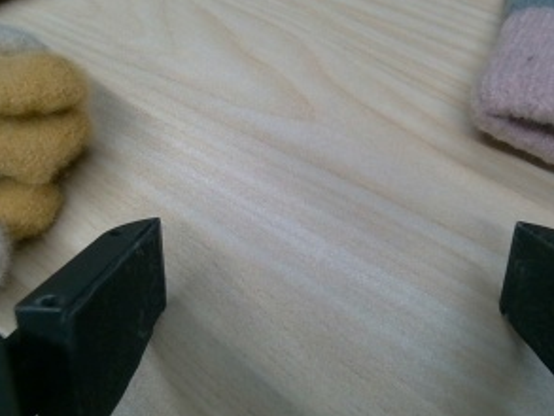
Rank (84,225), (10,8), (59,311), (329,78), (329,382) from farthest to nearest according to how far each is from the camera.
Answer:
1. (10,8)
2. (329,78)
3. (84,225)
4. (329,382)
5. (59,311)

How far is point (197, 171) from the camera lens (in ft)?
0.39

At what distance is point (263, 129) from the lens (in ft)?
0.41

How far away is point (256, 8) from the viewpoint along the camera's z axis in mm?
154

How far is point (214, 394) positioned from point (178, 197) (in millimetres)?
52

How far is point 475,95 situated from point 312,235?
0.193 feet

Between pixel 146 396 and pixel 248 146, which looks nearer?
pixel 146 396

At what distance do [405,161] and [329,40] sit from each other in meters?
0.06

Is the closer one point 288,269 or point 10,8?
point 288,269

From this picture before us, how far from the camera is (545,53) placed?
109 millimetres

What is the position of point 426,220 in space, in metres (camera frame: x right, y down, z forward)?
(0.040, 0.003, 0.109)

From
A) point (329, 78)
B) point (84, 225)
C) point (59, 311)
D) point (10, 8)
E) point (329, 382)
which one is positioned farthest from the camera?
point (10, 8)

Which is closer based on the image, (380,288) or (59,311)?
(59,311)

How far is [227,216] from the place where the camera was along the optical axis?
4.42 inches

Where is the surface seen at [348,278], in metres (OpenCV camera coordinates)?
(0.018, 0.018, 0.102)

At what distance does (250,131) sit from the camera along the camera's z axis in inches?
4.96

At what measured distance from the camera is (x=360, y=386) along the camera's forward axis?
90mm

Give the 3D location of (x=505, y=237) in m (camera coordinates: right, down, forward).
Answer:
(0.061, 0.008, 0.106)

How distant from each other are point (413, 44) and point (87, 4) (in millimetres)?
122

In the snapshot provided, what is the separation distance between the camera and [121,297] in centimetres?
6.9

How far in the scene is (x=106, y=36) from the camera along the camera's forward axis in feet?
0.49

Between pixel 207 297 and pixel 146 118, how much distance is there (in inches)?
2.45
